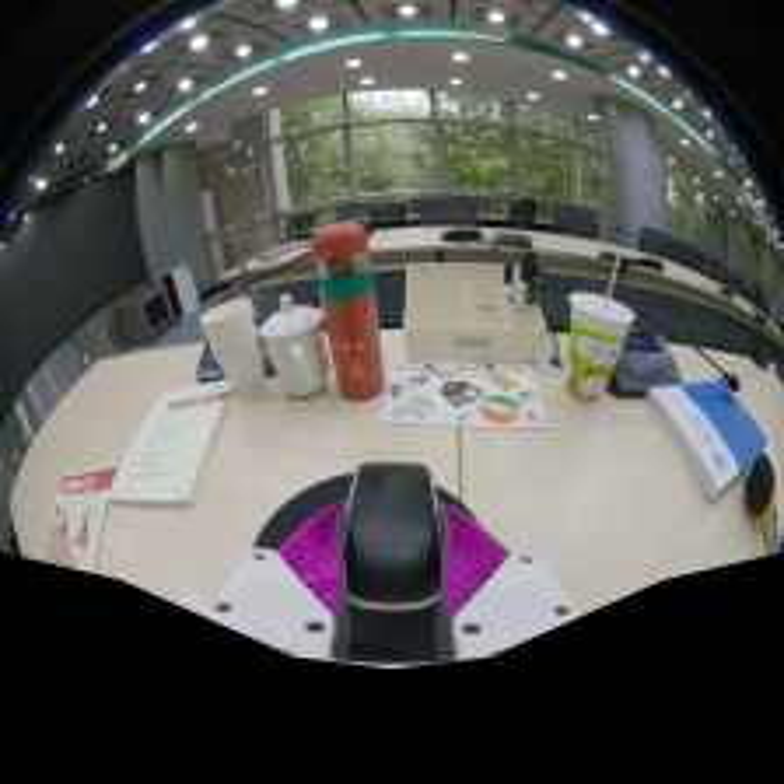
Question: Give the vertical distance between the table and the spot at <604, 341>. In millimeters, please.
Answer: about 105 millimetres

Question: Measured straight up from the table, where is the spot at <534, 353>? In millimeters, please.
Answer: about 17 millimetres

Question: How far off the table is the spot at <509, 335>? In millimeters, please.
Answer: about 47 millimetres

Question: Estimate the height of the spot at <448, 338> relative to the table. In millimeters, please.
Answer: about 40 millimetres

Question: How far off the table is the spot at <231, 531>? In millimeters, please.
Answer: about 0 millimetres

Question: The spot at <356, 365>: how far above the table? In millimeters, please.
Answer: about 55 millimetres

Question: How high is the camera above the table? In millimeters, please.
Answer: about 252 millimetres

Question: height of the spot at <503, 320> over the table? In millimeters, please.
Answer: about 60 millimetres

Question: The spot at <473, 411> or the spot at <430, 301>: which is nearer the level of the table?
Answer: the spot at <473, 411>

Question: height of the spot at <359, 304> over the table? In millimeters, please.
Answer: about 132 millimetres

